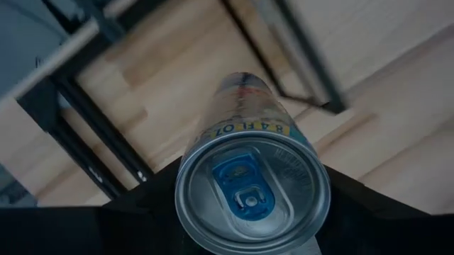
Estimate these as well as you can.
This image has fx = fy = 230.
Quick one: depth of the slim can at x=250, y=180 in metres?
0.074
